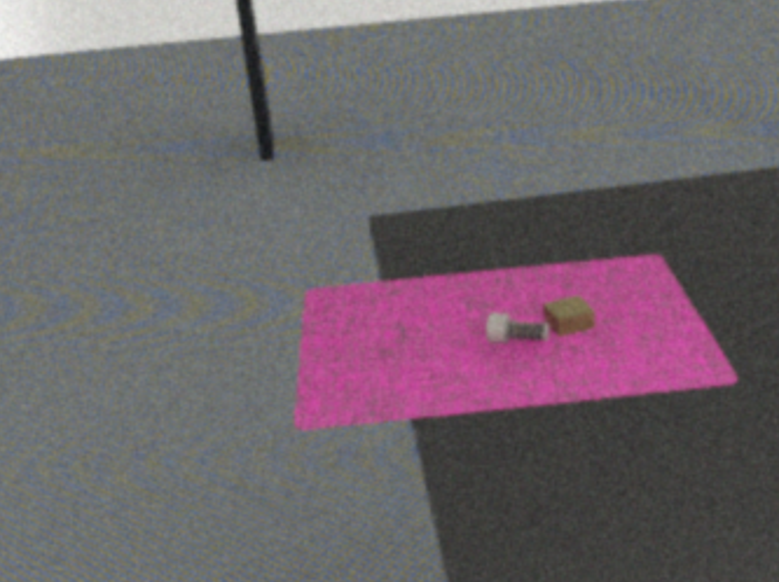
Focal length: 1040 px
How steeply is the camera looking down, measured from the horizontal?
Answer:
27°
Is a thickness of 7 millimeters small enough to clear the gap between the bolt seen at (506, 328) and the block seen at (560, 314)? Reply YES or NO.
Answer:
YES
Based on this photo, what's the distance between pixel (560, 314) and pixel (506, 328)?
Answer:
62 millimeters
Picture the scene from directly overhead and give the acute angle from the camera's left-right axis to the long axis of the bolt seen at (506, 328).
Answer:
18°
